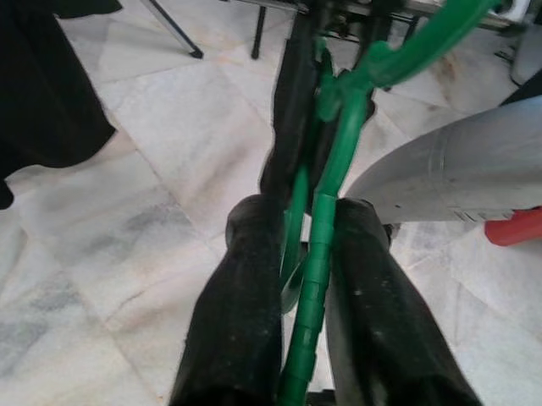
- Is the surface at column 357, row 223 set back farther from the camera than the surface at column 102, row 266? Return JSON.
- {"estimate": false}
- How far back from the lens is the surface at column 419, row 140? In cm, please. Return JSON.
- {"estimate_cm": 30.6}
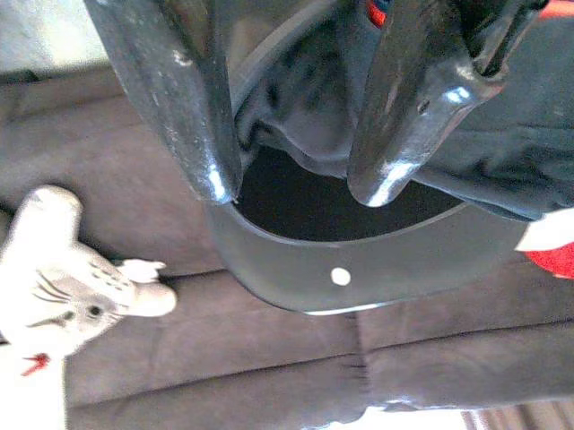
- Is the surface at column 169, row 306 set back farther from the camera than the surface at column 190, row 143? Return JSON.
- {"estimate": true}
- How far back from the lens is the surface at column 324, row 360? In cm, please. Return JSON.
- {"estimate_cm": 99.6}
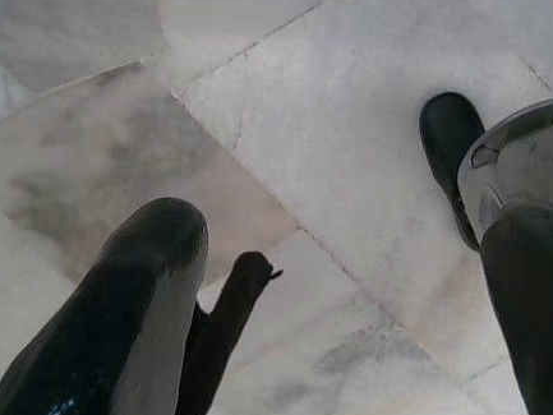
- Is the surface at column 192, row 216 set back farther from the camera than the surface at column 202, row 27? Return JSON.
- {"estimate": false}
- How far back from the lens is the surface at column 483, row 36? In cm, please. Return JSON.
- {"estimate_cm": 55.1}
